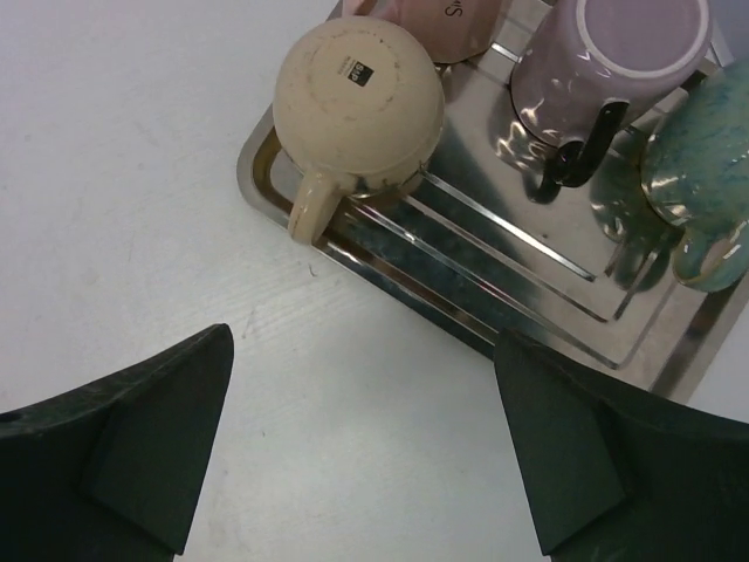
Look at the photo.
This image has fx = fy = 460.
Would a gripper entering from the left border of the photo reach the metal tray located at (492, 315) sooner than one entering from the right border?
no

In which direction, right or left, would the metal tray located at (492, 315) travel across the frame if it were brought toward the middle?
left

